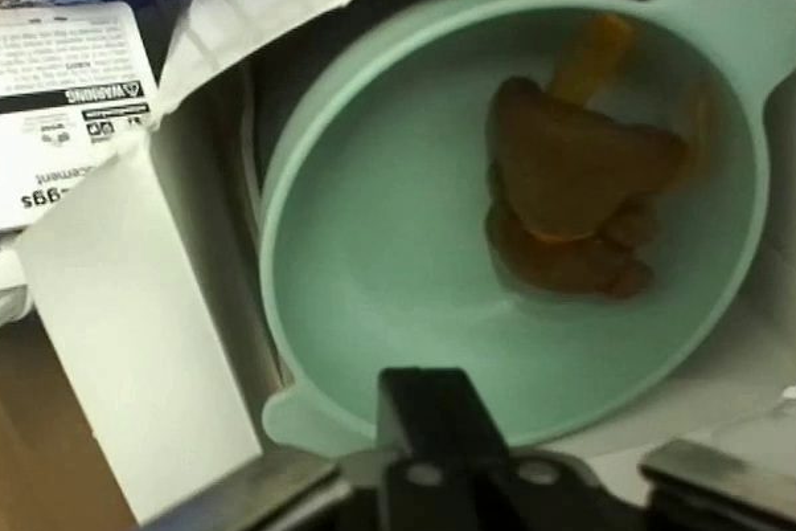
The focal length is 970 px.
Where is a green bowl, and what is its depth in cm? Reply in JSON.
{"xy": [393, 285], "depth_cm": 27.7}
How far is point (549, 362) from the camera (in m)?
0.261
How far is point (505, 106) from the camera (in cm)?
24.0
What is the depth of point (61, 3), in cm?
27.0
